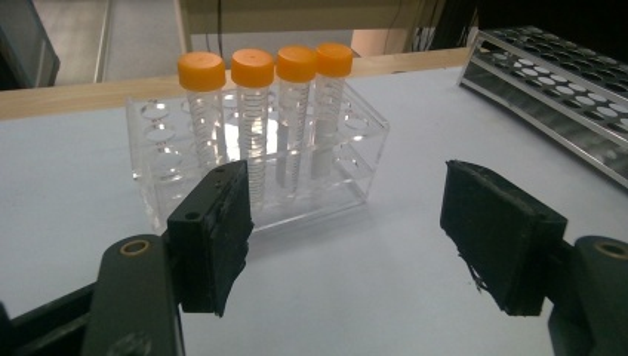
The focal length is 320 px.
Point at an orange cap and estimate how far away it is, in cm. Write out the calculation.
Pixel: (202, 64)
Endpoints: (178, 71), (224, 71)
Size in the image = 224 - 178 = 46 px
True size: about 2.0 cm
Depth = focal length * true size / size in the image = 320 * 2.0 / 46 = 13.9 cm
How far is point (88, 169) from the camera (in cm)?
25.6
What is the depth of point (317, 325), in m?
0.185
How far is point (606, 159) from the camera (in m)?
0.311
